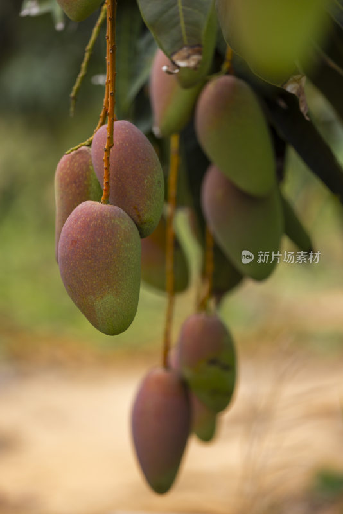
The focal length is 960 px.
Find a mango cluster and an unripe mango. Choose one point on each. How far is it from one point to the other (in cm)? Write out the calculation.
Mango cluster: pixel (107, 226), depth ~ 75.7 cm
Unripe mango: pixel (101, 265), depth ~ 75.8 cm
Difference across the image ~ 3.1 cm
Depth difference = 75.8 - 75.7 = 0.1 cm
Distance = sqrt(difference across the image**2 + depth difference**2) = sqrt(3.1**2 + 0.1**2) = 3.1 cm
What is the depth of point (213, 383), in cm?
112.6
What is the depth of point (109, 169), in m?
0.777
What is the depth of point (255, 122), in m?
1.004
